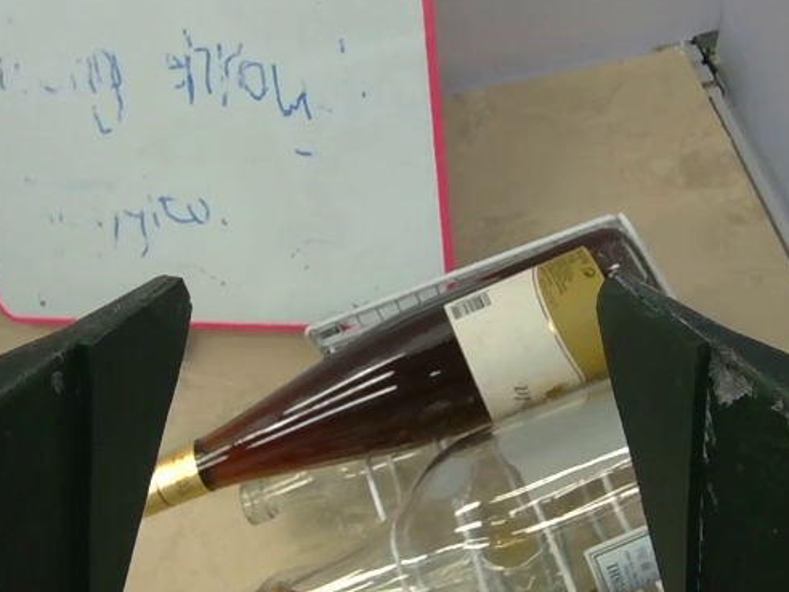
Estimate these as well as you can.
In the photo, does the gold foil cap located at <175, 480> appear to the left of the hand? Reply YES or NO. YES
What distance along the pointing axis separates the jaws from the gold foil cap located at <175, 480>? Reply in plain English. The fingertips would draw even with the gold foil cap located at <175, 480> after a forward move of 4 cm.
Tell me how much farther the gripper must advance to line up with the amber Montalvo Wilmot bottle located at <493, 350>. Reply in plain English. Looking down the gripper's axis, the fingertips are behind the amber Montalvo Wilmot bottle located at <493, 350> by 8 cm.
In the left-right direction, how far is the wine bottle located at <520, 519> from the fingers? Reply in plain English. Relative to the jaws, the side-to-side position of the wine bottle located at <520, 519> is 6 cm to the right.
Horizontally speaking, is the amber Montalvo Wilmot bottle located at <493, 350> right of the tool tip? Reply YES or NO. YES
